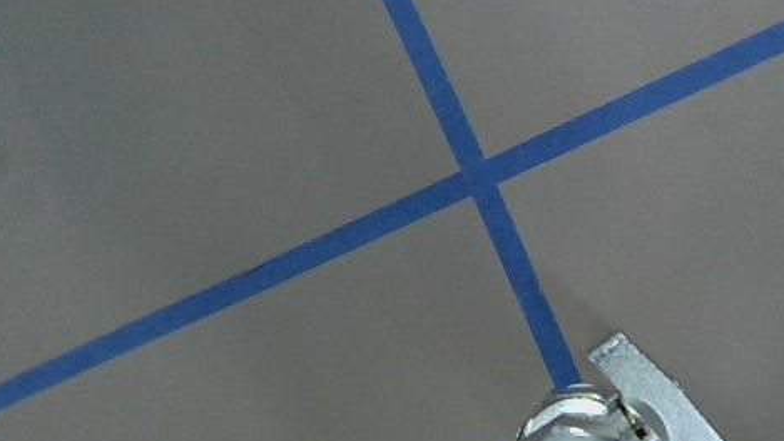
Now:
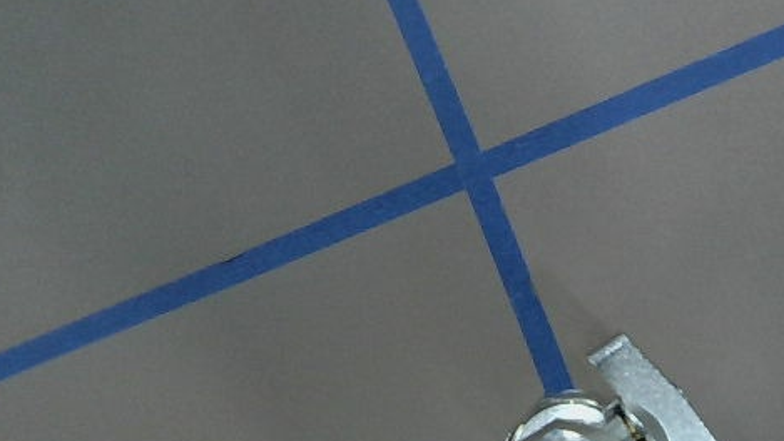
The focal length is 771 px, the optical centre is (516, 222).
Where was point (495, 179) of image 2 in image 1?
[500, 185]
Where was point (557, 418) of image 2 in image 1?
[563, 412]
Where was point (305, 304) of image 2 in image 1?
[323, 310]
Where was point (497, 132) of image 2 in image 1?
[500, 140]
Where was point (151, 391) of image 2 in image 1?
[182, 396]
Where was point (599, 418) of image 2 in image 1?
[602, 411]
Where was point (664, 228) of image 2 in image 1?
[662, 226]
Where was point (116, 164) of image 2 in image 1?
[140, 183]
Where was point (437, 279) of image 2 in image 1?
[447, 282]
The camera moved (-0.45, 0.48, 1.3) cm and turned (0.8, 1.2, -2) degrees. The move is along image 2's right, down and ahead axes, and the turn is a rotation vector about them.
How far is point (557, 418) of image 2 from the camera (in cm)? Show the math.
Match in image 1: (563, 412)
Lens distortion: small
Corrected for the turn = (563, 412) rotated by (-0.8, -1.2, 2) degrees = (540, 425)
Shift in x = 540 - 557 = -17 px
Pixels from centre = 540 - 516 = 24 px
Depth = (focal length * move right - pixels from centre * move ahead) / shift = (771 * (-0.45) - 24 * 1.3) / (-17) = (-346.95 - 31.2) / (-17) = -378.15 / (-17) = 22.2 cm
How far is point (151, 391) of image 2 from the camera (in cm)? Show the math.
Match in image 1: (182, 396)
Lens distortion: small
Corrected for the turn = (182, 396) rotated by (-0.8, -1.2, 2) degrees = (155, 397)
Shift in y = 397 - 391 = 6 px, too small to triangulate
Depth: about 28.6 cm
